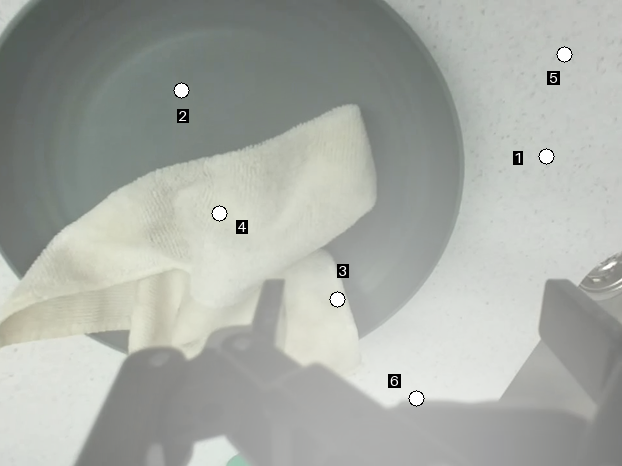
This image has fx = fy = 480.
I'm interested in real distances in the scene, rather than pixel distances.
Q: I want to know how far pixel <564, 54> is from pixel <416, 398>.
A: 12.1 in
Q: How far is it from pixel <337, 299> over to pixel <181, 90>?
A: 5.8 in
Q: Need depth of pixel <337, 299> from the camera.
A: 11.5 in
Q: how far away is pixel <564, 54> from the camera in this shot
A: 10.3 in
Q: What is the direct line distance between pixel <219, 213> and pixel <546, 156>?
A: 8.1 in
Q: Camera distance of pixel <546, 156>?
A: 11.7 in
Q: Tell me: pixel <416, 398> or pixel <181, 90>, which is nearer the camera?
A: Pixel <181, 90>
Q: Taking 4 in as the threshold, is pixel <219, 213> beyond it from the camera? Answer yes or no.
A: Yes
